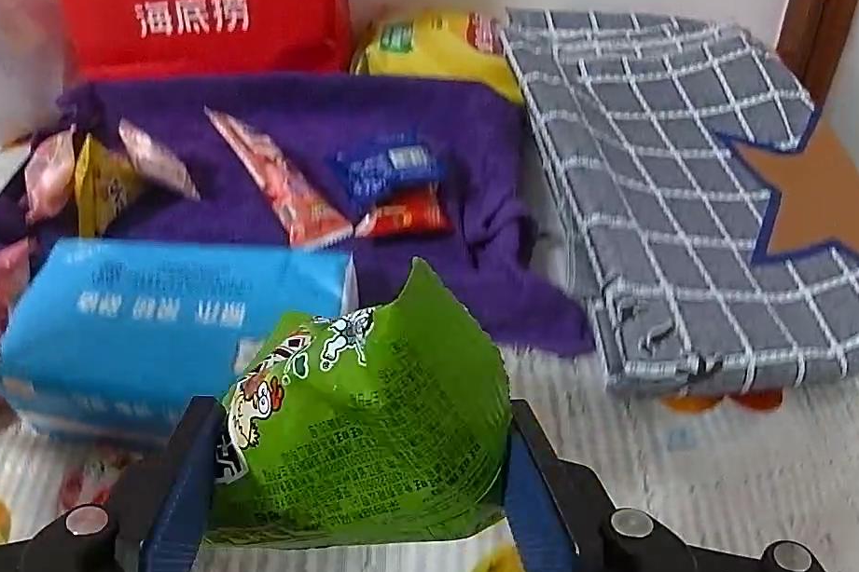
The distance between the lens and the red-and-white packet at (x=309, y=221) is 33.3 centimeters.
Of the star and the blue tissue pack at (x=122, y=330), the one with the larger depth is the star.
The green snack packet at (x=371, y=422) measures 5.1 centimeters across.
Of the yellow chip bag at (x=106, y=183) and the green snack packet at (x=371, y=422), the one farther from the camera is the yellow chip bag.
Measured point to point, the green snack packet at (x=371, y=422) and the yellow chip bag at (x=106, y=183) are 30.1 centimeters apart.
